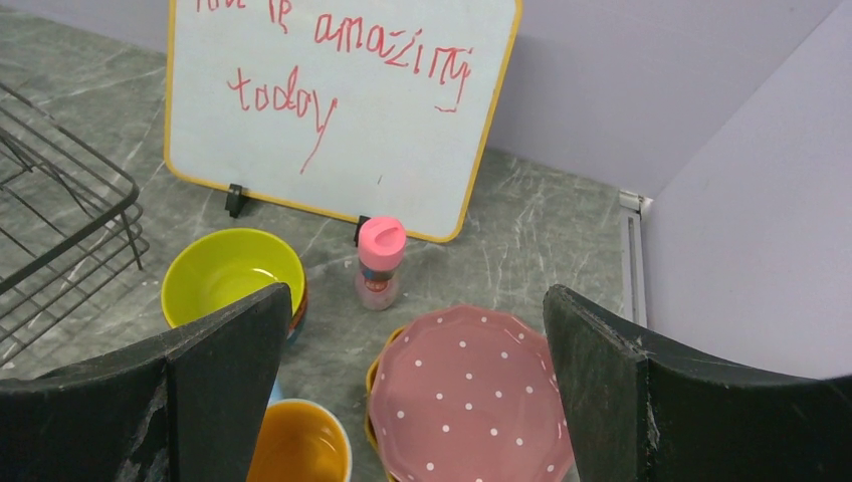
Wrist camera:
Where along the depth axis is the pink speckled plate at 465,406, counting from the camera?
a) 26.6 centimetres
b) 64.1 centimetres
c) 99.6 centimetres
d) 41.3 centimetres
d) 41.3 centimetres

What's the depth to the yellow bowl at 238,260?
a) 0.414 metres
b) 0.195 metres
a) 0.414 metres

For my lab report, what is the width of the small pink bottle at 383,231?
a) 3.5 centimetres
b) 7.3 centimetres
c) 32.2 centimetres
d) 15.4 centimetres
a) 3.5 centimetres

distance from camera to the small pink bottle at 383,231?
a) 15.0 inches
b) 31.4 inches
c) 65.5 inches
a) 15.0 inches

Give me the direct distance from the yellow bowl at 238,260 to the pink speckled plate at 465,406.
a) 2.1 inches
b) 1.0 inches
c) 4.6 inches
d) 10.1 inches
d) 10.1 inches

